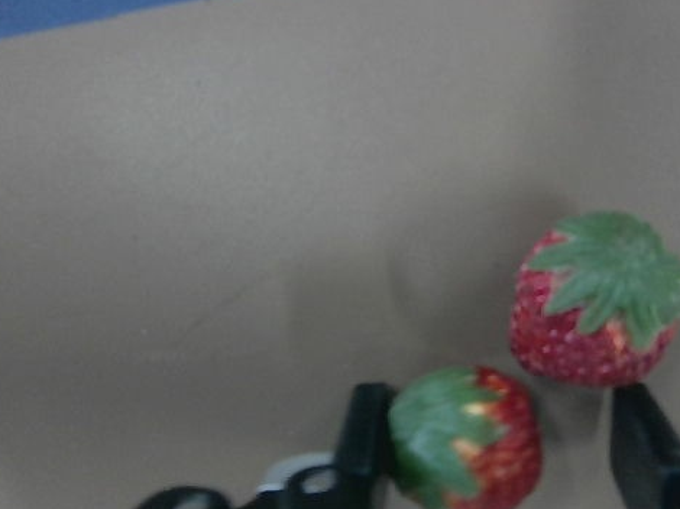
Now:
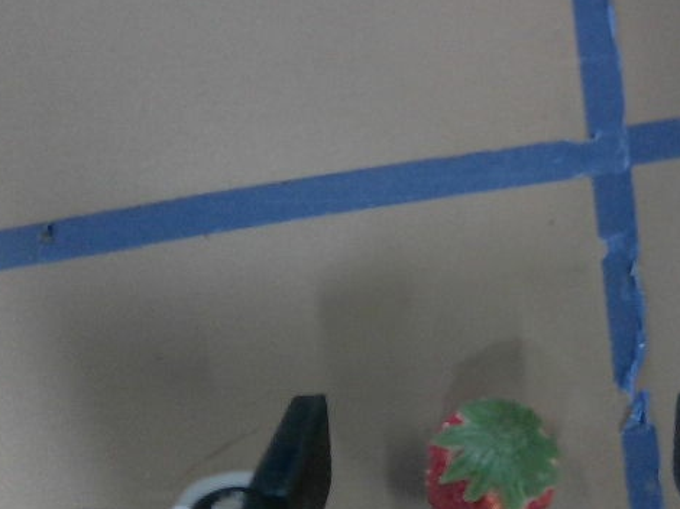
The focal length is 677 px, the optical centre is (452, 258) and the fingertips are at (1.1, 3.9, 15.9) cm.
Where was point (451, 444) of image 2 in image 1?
[556, 265]
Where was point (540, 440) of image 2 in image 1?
[667, 256]
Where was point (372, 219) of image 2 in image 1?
out of view
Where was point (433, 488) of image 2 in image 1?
[532, 321]
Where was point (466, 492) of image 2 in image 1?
[580, 322]
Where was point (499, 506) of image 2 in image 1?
[625, 338]
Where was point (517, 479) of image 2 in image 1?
[649, 301]
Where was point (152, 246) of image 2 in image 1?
[132, 15]
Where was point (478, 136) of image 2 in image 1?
out of view
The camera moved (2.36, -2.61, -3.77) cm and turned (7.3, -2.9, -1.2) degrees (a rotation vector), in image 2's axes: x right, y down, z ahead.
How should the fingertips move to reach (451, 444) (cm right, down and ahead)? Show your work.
In image 1: (556, 265)
Lens distortion: small
Corrected for the turn = (556, 265) rotated by (-7.3, 2.9, 1.2) degrees = (592, 355)
Disparity in x = 592 − 451 = 141 px
Pixels from centre = 592 − 452 = 140 px
Depth = (focal length × move right − pixels from centre × move ahead) / disparity = (677 × 2.36 − 140 × (-3.77)) / 141 = (1597.72 − (-527.8)) / 141 = 2125.52 / 141 = 15.1 cm
Right of the camera = (x − centre x) × depth / focal length = (451 − 452) × 15.1 / 677 = 0.0 cm
Down from the camera = (y − centre y) × depth / focal length = (444 − 258) × 15.1 / 677 = 4.1 cm
Offset = (right, down, depth) − fingertips = (0.0, 4.1, 15.1) − (1.1, 3.9, 15.9) = (-1.1, 0.2, -0.8) cm
If I closed now, would that point be between the fingertips? yes
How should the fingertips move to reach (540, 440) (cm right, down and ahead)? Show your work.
In image 1: (667, 256)
Lens distortion: small
Corrected for the turn = (667, 256) rotated by (-7.3, 2.9, 1.2) degrees = (706, 348)
Disparity in x = 706 − 540 = 166 px
Pixels from centre = 706 − 452 = 254 px
Depth = (focal length × move right − pixels from centre × move ahead) / disparity = (677 × 2.36 − 254 × (-3.77)) / 166 = (1597.72 − (-957.58)) / 166 = 2555.3 / 166 = 15.4 cm
Right of the camera = (x − centre x) × depth / focal length = (540 − 452) × 15.4 / 677 = 2.0 cm
Down from the camera = (y − centre y) × depth / focal length = (440 − 258) × 15.4 / 677 = 4.1 cm
Offset = (right, down, depth) − fingertips = (2.0, 4.1, 15.4) − (1.1, 3.9, 15.9) = (0.9, 0.2, -0.5) cm
If I closed now, would that point be between the fingertips? yes
